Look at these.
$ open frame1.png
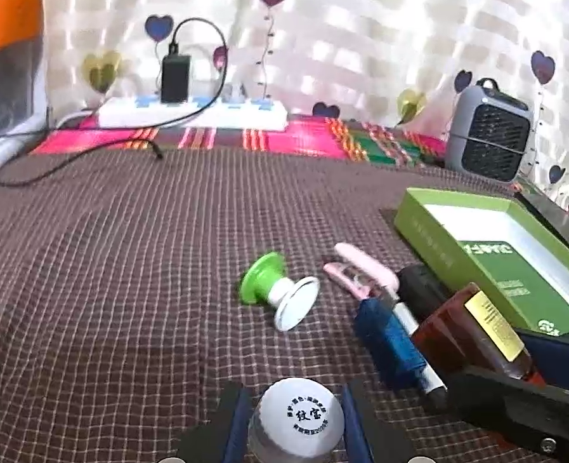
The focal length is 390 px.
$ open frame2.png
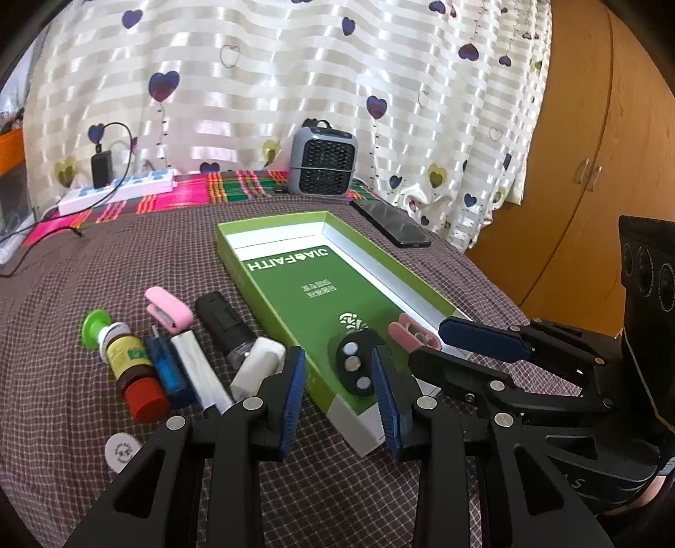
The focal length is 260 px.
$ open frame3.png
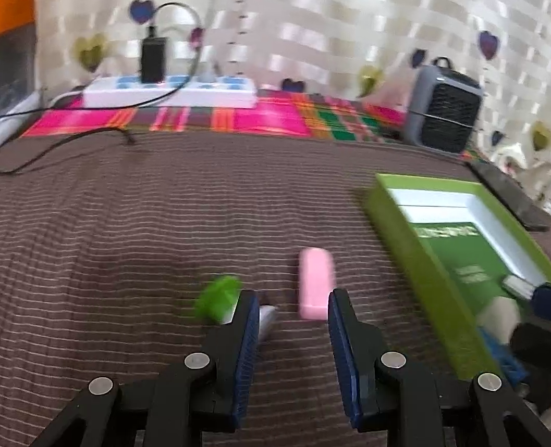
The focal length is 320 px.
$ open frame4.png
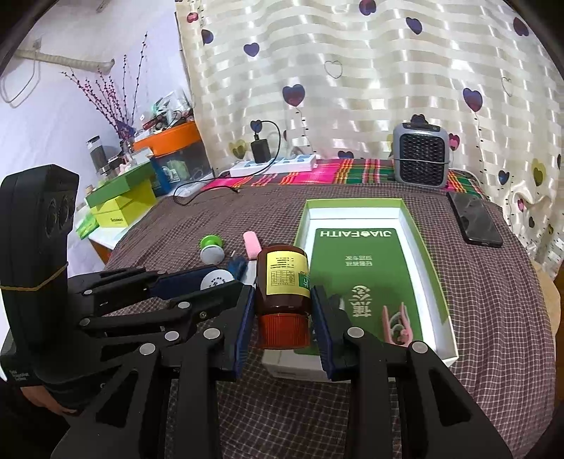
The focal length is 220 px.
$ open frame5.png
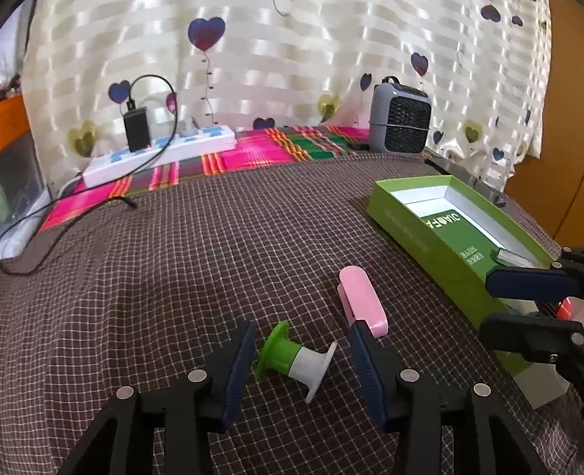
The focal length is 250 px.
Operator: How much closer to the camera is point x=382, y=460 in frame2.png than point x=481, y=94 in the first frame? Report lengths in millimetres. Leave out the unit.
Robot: 299
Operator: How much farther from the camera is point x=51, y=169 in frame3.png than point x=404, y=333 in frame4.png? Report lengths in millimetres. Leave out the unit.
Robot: 117
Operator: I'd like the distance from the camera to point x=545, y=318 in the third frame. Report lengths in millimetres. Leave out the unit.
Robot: 115
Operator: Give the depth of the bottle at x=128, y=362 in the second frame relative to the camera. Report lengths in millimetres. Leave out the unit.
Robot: 117
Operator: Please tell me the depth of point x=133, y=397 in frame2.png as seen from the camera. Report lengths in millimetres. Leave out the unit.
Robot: 106
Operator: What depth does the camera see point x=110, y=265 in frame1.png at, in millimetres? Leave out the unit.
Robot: 240
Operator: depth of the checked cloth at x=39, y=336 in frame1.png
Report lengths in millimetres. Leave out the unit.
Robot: 180
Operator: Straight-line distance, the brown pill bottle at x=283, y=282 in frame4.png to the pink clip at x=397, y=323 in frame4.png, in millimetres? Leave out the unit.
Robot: 122
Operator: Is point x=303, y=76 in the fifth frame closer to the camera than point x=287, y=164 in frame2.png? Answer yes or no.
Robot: yes
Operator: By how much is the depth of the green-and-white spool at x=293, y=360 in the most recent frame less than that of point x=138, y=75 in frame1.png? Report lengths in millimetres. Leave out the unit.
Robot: 455
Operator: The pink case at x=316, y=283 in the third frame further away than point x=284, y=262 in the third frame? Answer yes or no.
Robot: no
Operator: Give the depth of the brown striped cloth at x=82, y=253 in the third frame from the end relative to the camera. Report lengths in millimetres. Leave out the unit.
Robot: 196
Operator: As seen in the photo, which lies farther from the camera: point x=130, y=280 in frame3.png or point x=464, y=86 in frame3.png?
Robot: point x=464, y=86 in frame3.png
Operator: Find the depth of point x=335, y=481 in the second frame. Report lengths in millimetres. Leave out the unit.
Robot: 123
